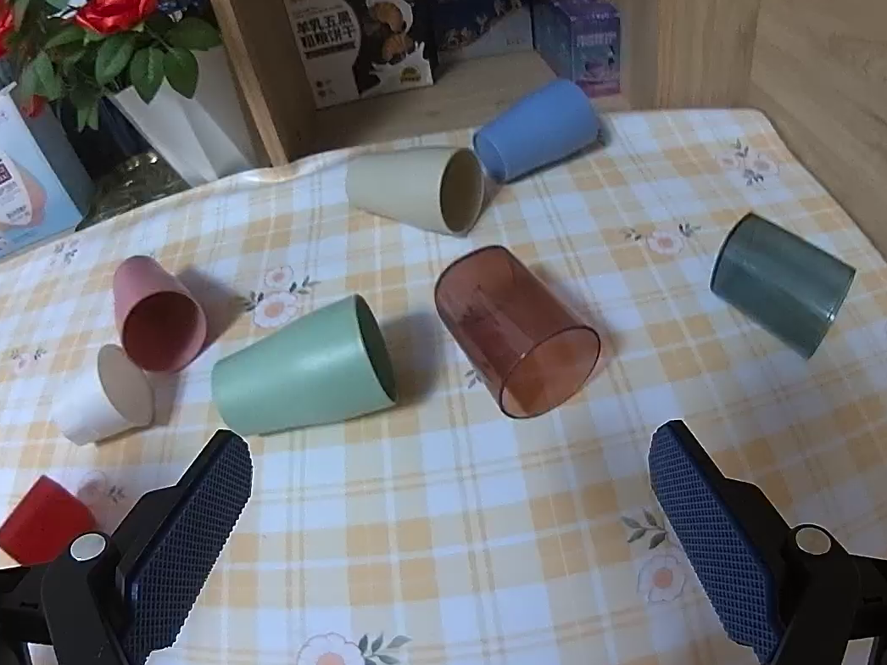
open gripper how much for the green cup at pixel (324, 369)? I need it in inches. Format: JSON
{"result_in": 2.5}

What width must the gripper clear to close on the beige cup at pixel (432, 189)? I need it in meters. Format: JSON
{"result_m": 0.062}

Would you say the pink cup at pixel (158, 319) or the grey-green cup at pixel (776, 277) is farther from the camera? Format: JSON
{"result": "pink cup"}

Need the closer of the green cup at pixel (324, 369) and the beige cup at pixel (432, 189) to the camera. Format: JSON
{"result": "green cup"}

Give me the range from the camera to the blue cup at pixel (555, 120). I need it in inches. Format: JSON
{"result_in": 17.7}

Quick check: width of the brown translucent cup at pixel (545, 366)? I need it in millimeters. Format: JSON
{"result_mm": 62}

